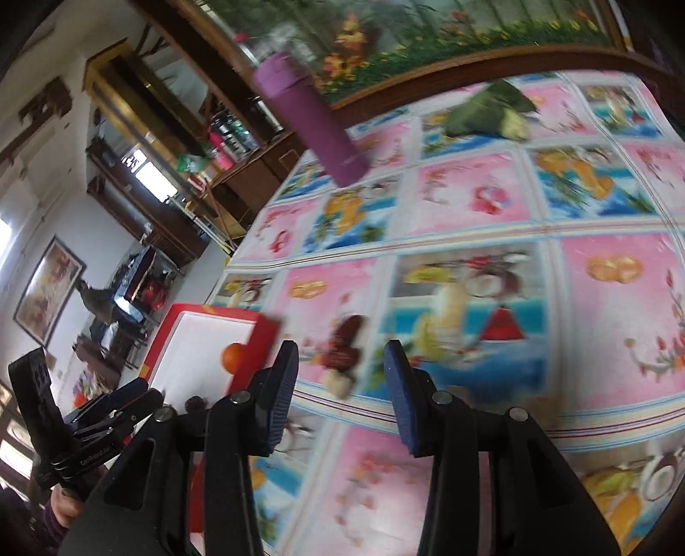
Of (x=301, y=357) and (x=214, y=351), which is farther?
(x=214, y=351)

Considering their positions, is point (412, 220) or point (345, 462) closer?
point (345, 462)

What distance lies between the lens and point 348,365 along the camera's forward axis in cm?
19.2

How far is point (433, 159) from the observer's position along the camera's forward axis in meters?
0.31

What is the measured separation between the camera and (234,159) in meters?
1.58

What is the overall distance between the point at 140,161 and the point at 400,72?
4.36m

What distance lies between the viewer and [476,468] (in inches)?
1.78

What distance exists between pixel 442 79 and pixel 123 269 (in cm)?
462.2

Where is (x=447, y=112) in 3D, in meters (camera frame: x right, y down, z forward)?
(0.174, -0.273, 0.333)

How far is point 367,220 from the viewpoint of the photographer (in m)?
0.30

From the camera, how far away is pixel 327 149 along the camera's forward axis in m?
0.34

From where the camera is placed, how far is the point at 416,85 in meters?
0.85

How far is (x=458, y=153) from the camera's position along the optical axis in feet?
0.93

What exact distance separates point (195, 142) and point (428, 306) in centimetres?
230.8

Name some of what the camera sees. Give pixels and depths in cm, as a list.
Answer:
- patterned table (471, 214): 21.7 cm

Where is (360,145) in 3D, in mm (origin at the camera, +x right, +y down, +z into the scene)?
(40, -253, 439)

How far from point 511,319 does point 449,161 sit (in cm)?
22.3

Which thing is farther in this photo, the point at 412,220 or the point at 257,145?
the point at 257,145
